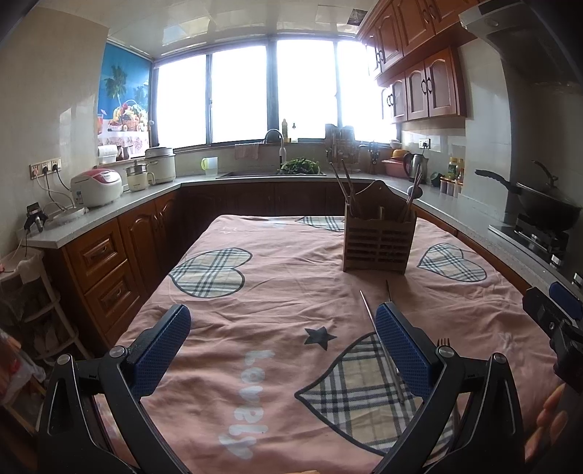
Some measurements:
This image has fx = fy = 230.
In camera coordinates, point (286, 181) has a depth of 5 ft.
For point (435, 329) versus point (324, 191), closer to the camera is point (435, 329).
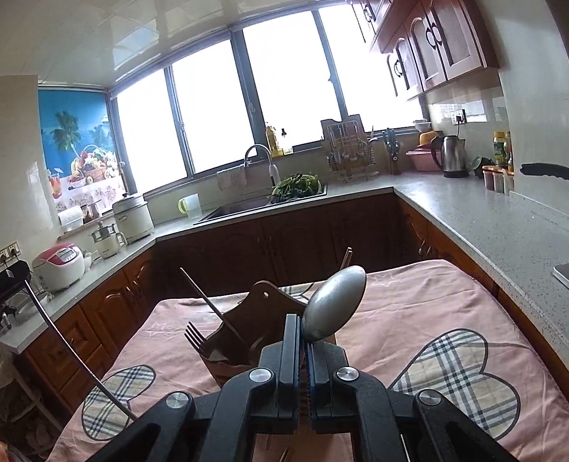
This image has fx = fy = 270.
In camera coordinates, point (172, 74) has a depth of 6 ft.
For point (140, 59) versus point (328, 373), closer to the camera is point (328, 373).
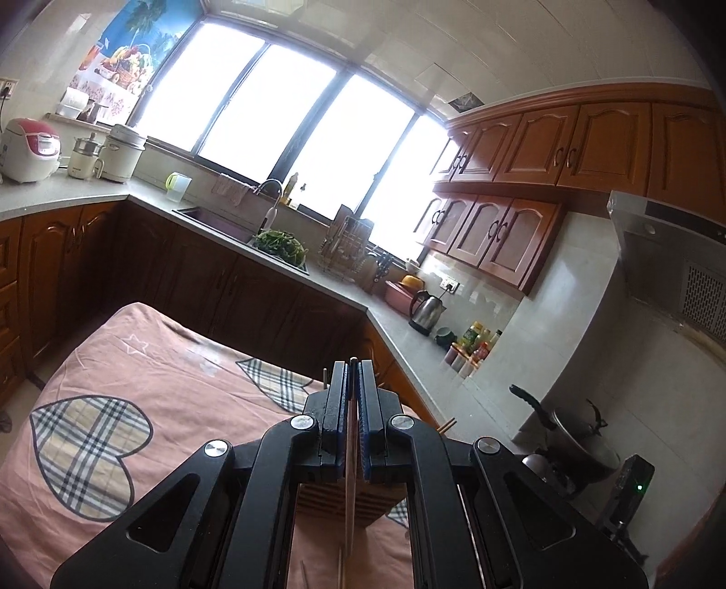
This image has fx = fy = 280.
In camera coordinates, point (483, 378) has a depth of 3 ft.
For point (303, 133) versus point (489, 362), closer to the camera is point (489, 362).
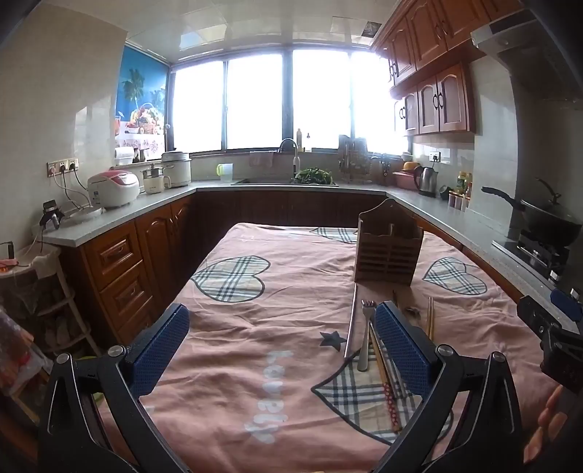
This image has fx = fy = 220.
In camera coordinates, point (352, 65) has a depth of 6 ft.
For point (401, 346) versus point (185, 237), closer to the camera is point (401, 346).
